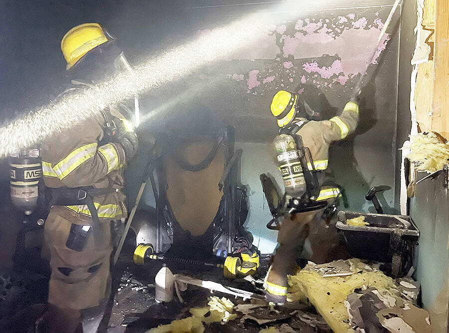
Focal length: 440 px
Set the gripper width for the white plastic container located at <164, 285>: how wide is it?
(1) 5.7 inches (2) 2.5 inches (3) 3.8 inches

(1)

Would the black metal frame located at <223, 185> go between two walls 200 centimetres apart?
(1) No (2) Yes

(2)

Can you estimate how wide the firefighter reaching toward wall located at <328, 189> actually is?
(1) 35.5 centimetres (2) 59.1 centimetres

(2)

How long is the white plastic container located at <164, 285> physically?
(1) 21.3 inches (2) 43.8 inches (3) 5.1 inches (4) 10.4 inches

(4)

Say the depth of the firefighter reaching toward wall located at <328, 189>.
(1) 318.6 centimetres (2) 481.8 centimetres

(1)

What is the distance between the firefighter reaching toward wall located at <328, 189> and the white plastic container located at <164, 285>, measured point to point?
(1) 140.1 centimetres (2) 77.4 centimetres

(1)

